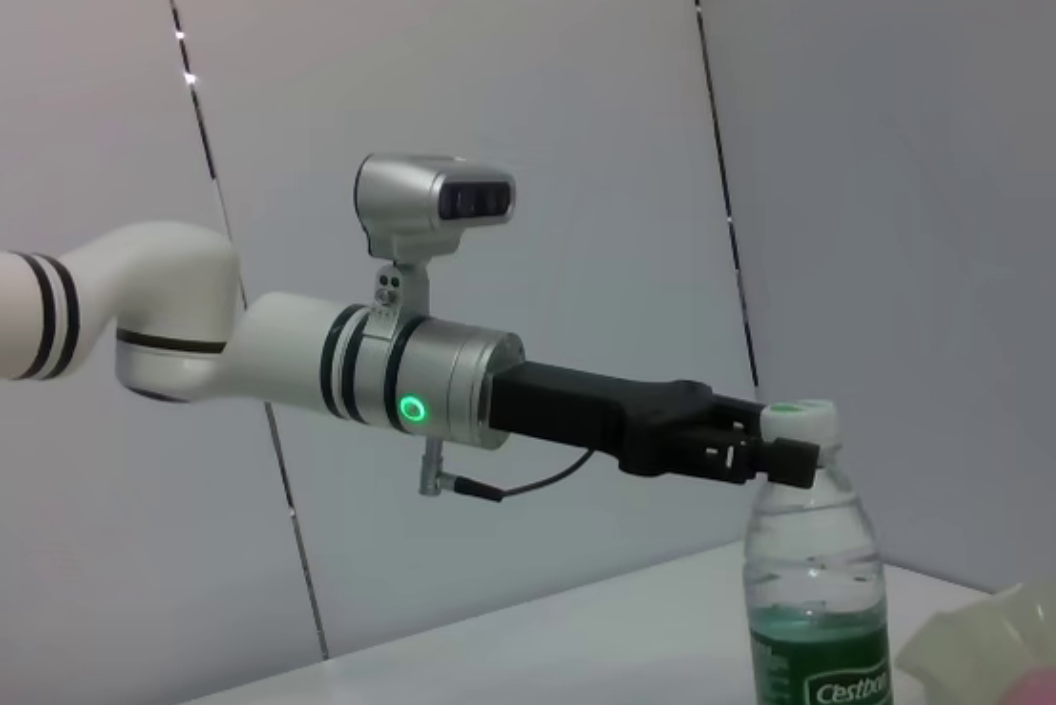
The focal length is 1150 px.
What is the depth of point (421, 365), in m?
0.560
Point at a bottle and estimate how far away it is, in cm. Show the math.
Position in the image: (814, 570)
Edges: (750, 621), (885, 607)
Apparent size = √((885 − 750)² + (621 − 607)²) = 136 px
Physical size ≈ 5.9 cm
Depth = focal length × physical size ÷ apparent size = 1150 × 5.9 ÷ 136 = 49.9 cm
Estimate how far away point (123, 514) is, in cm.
86.4
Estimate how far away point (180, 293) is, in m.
0.572
